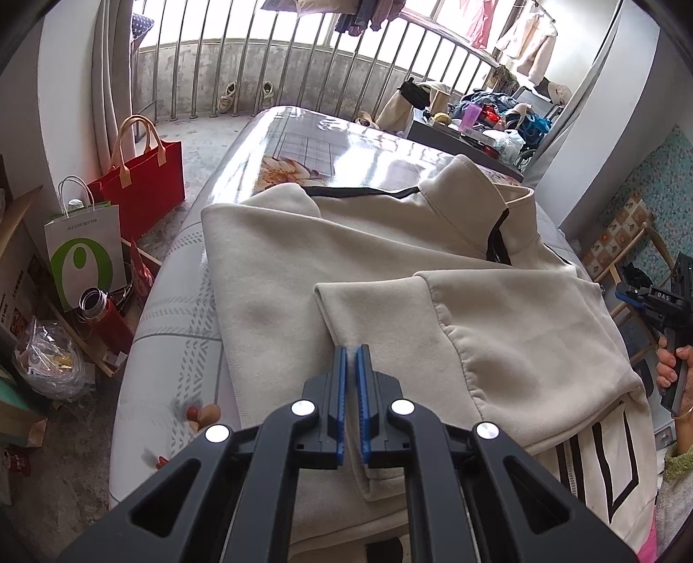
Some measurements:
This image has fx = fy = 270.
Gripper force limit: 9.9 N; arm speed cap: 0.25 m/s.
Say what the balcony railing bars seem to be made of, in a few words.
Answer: Shiny metal
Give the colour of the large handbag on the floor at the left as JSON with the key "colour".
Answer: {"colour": "red"}
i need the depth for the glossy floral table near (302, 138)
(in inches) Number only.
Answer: 12.6
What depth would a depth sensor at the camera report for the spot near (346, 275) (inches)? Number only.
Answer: 6.7
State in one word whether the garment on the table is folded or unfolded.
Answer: Folded
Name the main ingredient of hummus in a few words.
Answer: Chickpeas
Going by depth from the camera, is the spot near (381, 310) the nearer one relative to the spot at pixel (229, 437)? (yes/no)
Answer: No.
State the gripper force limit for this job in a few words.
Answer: 9.9 N
